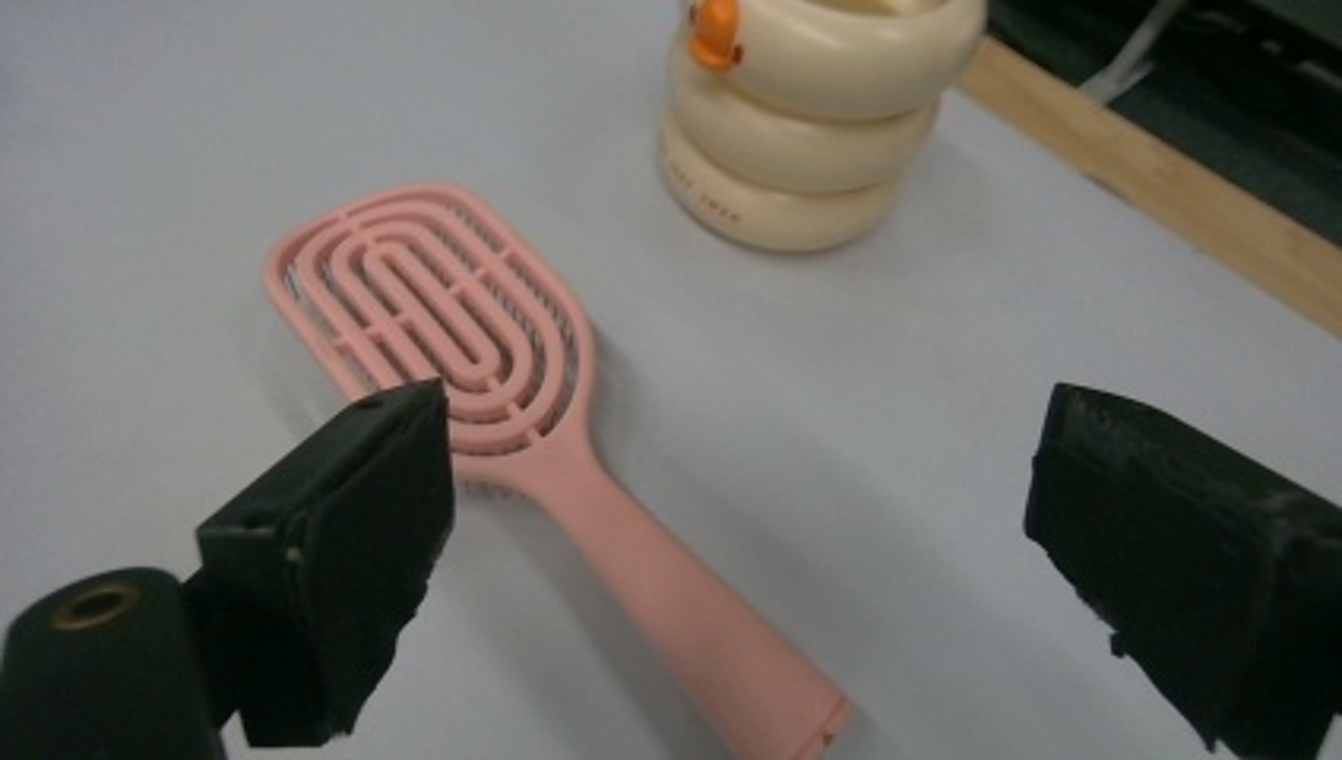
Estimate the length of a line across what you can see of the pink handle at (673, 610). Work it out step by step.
True size ≈ 2.4 cm
Edges: (646, 638), (711, 573)
Size in pixels = √((711 − 646)² + (638 − 573)²) = 92 px
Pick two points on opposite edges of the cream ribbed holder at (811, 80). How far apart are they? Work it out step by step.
True size ≈ 9.8 cm
Edges: (663, 126), (928, 126)
Size in pixels = 928 − 663 = 265 px
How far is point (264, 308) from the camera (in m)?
0.238
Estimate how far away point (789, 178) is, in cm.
24.1
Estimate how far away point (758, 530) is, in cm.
22.0
